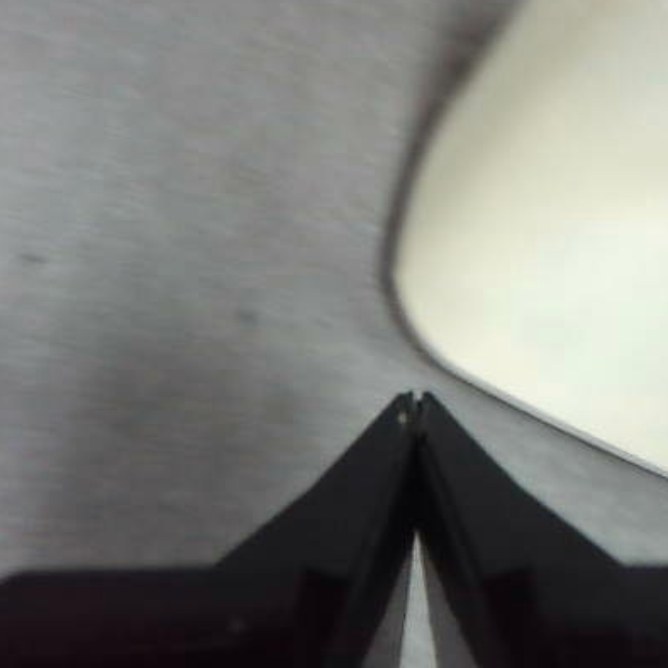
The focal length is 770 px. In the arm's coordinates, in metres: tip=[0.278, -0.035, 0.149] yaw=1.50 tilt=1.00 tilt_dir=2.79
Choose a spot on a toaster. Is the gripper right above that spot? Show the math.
Toaster: at (656, 280)
Where the gripper would land: (239, 576)
Error right in the picture ≈ 0.080 m
Error up in the picture ≈ 0.059 m
Picture right, in the arm's axes = (cos(yaw), sin(yaw)) = (cos(1.50), sin(1.50)) = (0.071, 0.997)
Picture up, in the arm's axes = (-sin(yaw), cos(yaw)) = (-0.997, 0.071)
Move = error right × picture right + error up × picture up = 0.080 × (0.071, 0.997) + 0.059 × (-0.997, 0.071) = (-0.053, 0.084) m
Goal = tip + move = (0.278, -0.035) + (-0.053, 0.084) = (0.225, 0.049) m
Length of the move = √((-0.053)² + 0.084²) = 0.099 m
Lined up (within 0.02 m)? 0.099 ≥ 0.02, so no
